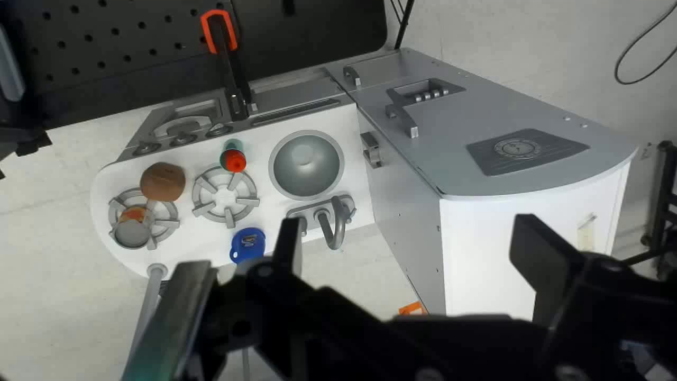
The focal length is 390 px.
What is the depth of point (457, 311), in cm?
55.3
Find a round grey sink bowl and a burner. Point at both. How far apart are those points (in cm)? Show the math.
Round grey sink bowl: at (307, 156), depth ≈ 86.2 cm
Burner: at (222, 188), depth ≈ 79.9 cm
Gap in the image plane ≈ 18.3 cm
Depth gap = 86.2 - 79.9 = 6.3 cm
Straight-line distance = √(gap in the image plane² + depth gap²) = √(18.3² + 6.3²) = 19.4 cm
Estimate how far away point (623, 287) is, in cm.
10.5
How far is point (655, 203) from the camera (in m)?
1.788
